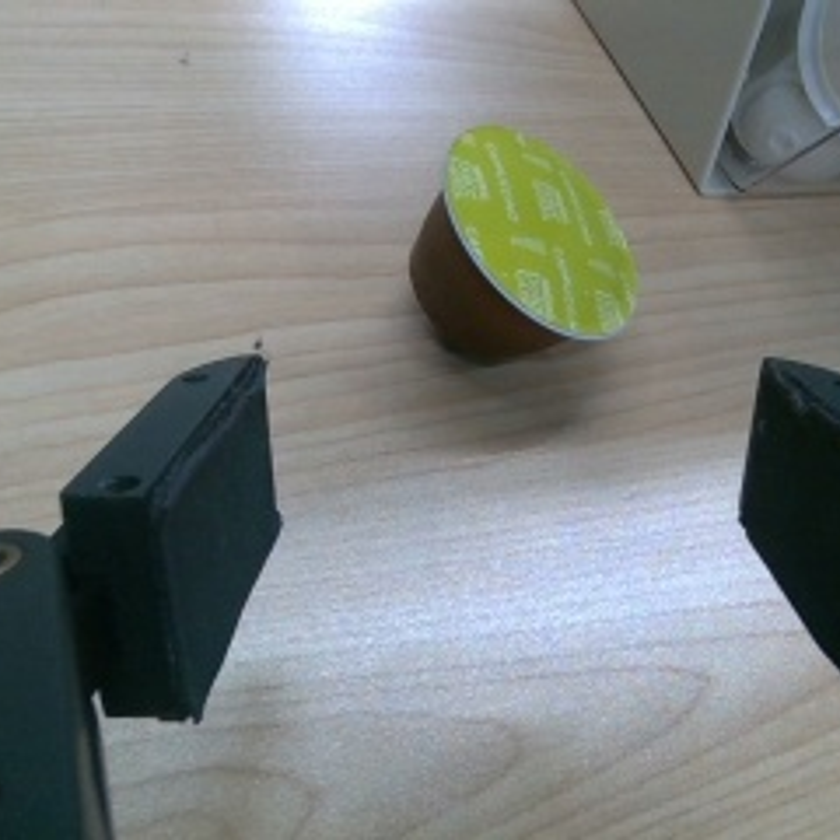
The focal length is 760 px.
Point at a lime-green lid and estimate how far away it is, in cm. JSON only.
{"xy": [530, 215], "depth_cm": 16.0}
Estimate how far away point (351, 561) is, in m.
0.15
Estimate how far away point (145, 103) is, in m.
0.21
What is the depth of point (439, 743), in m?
0.13
